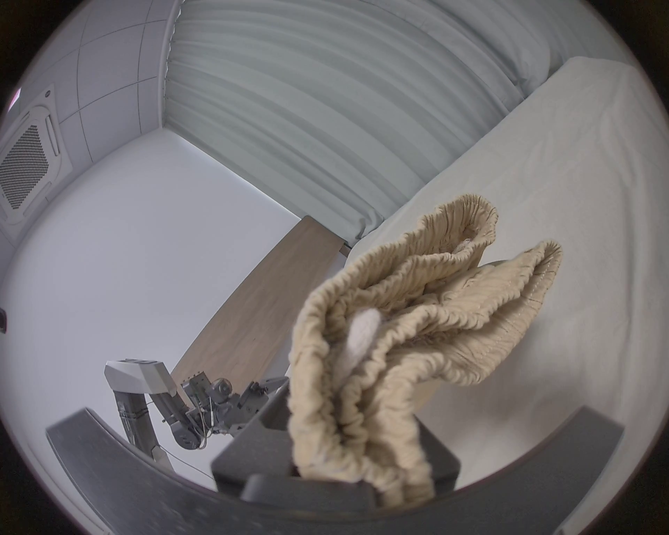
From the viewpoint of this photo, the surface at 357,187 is 113.7 cm away.
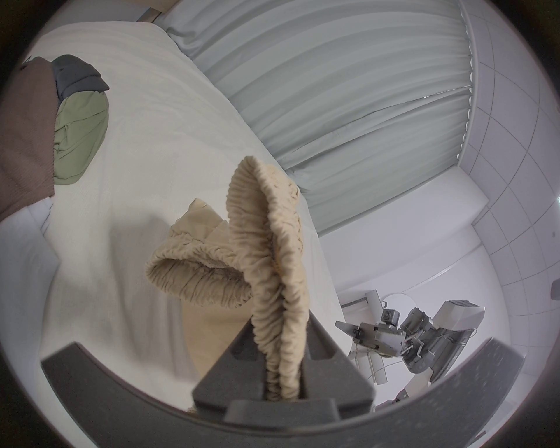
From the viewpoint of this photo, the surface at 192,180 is 28.1 cm away.
